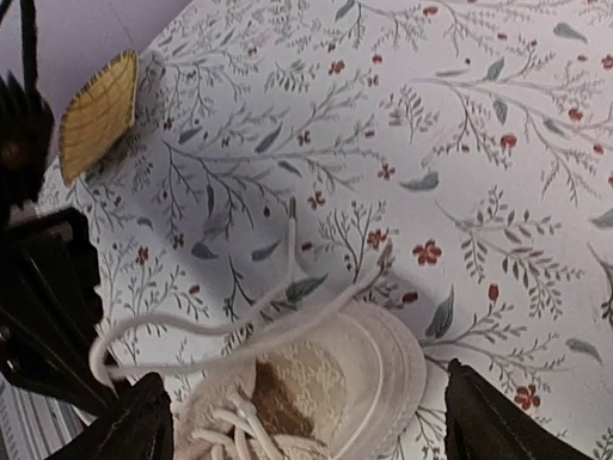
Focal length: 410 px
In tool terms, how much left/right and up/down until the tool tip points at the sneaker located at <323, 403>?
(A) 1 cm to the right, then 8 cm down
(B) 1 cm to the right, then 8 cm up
A
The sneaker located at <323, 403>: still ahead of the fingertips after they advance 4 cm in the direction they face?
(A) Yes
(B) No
A
